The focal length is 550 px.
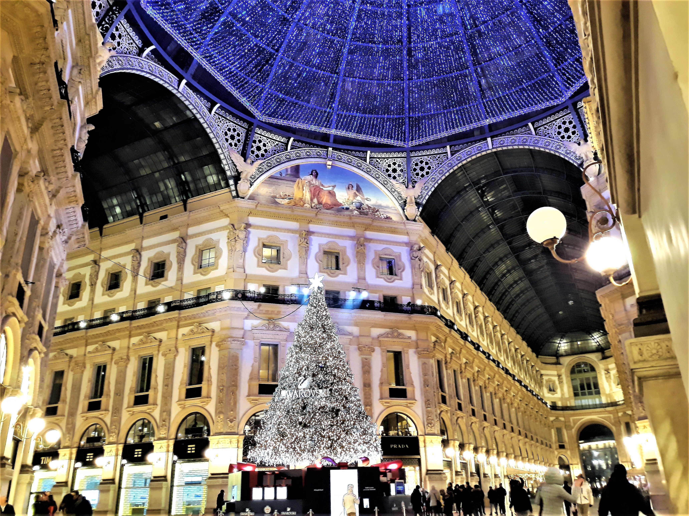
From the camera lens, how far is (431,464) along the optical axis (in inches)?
1107

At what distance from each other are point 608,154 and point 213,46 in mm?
28464

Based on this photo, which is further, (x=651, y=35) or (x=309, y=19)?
(x=309, y=19)

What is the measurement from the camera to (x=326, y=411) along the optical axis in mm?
21375

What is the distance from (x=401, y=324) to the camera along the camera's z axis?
103 feet

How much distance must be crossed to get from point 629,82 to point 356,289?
2832 cm

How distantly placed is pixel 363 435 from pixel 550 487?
1386 cm

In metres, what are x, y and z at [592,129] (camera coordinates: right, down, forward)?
(5.87, -3.04, 12.95)

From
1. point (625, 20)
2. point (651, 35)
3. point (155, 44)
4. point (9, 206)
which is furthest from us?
point (155, 44)

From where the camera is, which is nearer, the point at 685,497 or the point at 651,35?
the point at 651,35

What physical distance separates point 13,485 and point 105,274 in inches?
774

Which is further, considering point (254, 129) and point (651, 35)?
point (254, 129)

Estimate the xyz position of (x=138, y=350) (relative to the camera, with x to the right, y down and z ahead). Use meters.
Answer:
(-11.43, 5.12, 30.39)

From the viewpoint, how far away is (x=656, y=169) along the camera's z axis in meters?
3.43

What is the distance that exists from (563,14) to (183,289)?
25.6 m

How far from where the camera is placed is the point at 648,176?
12.7 ft

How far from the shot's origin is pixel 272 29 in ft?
101

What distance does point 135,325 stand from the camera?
30859 millimetres

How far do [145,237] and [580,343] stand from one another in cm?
6014

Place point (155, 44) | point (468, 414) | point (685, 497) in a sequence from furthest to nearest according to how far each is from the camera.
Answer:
point (468, 414), point (155, 44), point (685, 497)

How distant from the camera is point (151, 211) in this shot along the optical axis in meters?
34.3

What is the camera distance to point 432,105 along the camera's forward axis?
34.4 m

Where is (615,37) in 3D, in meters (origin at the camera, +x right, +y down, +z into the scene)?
(1.62, -1.32, 3.28)
